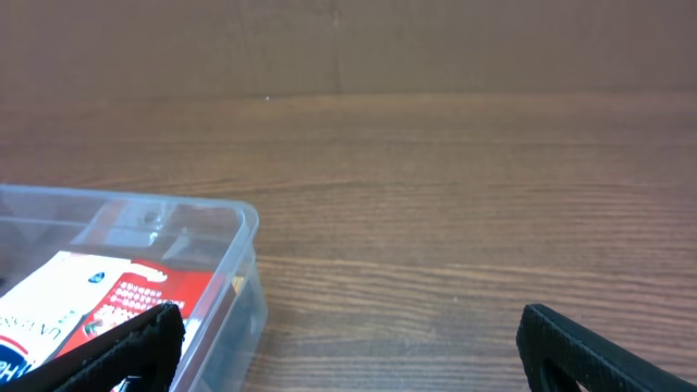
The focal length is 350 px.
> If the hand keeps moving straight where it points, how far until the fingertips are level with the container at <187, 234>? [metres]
About 0.15 metres.
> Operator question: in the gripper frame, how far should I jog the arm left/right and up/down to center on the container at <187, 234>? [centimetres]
Left 12 centimetres, down 6 centimetres.
